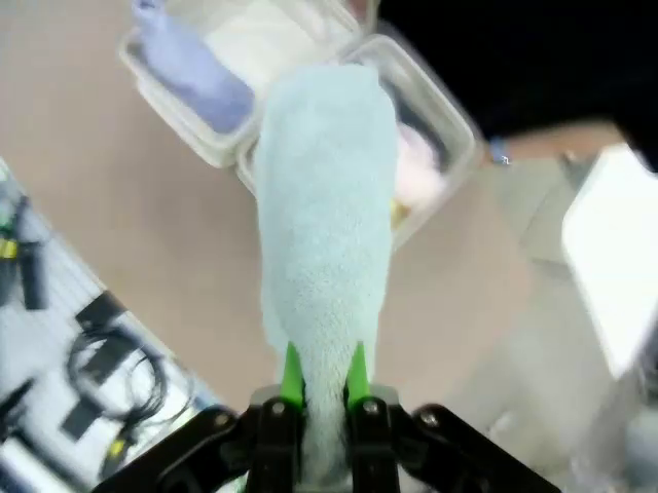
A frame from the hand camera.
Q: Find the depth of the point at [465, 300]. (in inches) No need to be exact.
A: approximately 27 in
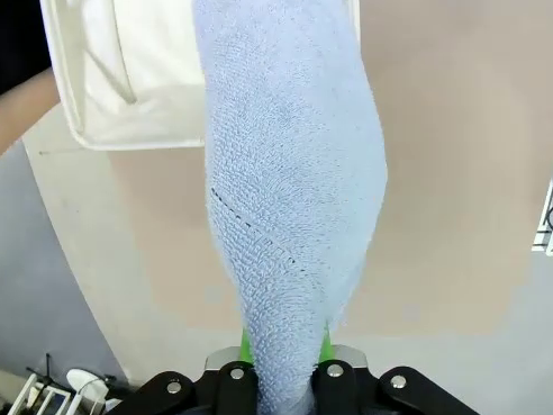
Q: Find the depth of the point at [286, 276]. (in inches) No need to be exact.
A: approximately 5 in
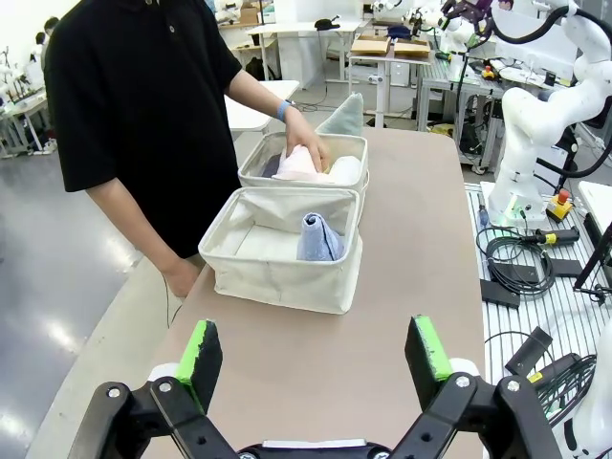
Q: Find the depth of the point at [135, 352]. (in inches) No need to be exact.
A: approximately 62 in
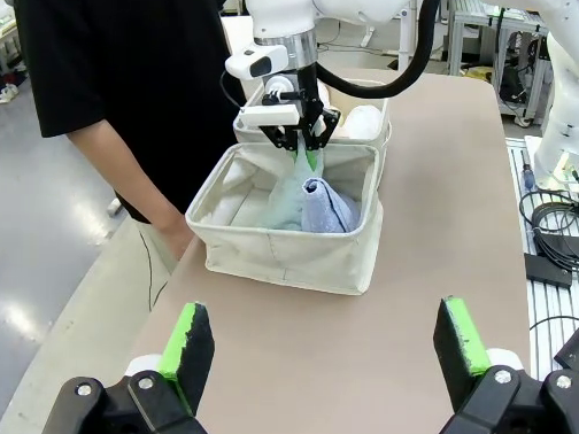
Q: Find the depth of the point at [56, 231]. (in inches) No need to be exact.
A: approximately 86 in
